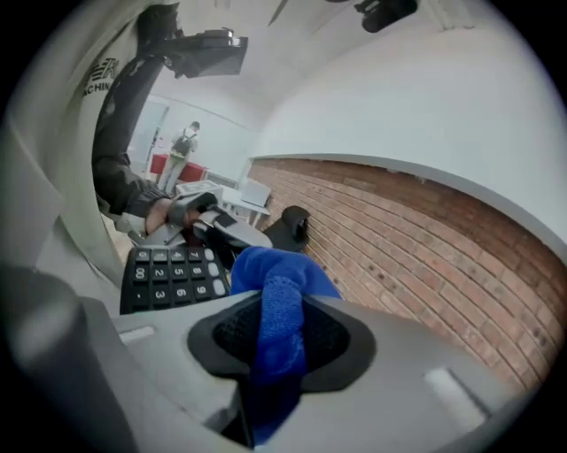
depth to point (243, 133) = 297 centimetres
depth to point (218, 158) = 296 centimetres
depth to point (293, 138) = 128 centimetres
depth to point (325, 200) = 90 centimetres
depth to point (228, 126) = 278 centimetres
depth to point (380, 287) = 48 centimetres
